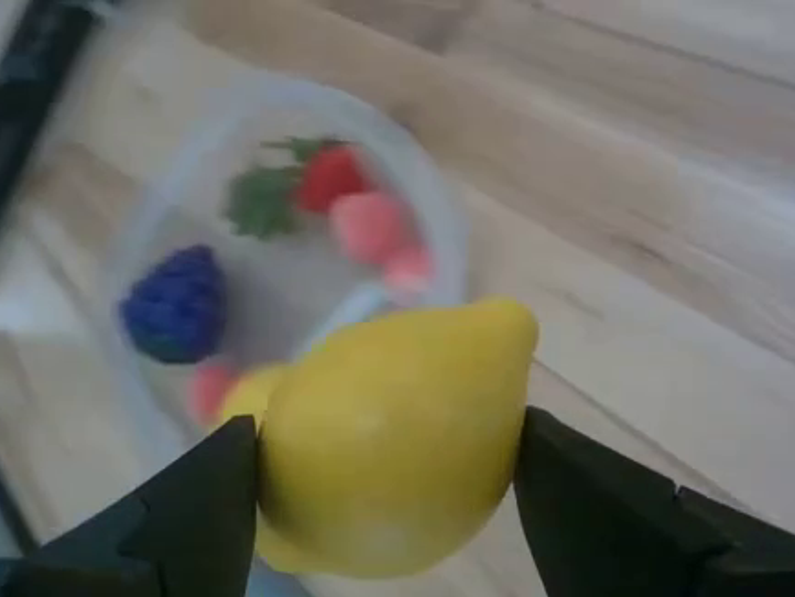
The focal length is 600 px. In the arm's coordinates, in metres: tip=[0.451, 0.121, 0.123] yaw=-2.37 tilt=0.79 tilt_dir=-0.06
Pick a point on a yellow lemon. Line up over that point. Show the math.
Yellow lemon: at (392, 440)
Spot straight below the gripper: (386, 434)
Offset right in the picture ≈ 0.011 m
Offset up in the picture ≈ -0.001 m
Picture right, in the arm's axes = (cos(yaw), sin(yaw)) = (cos(-2.37), sin(-2.37)) = (-0.717, -0.697)
Picture up, in the arm's axes = (-sin(yaw), cos(yaw)) = (0.697, -0.717)
Move = offset right · picture right + offset up · picture up = 0.011 · (-0.717, -0.697) + (-0.001) · (0.697, -0.717) = (-0.009, -0.007) m
Goal = tip + move = (0.451, 0.121) + (-0.009, -0.007) = (0.442, 0.114) m
Distance to move = √((-0.009)² + (-0.007)²) = 0.011 m
Lined up to begin with (within 0.02 m)? 0.011 < 0.02, so yes
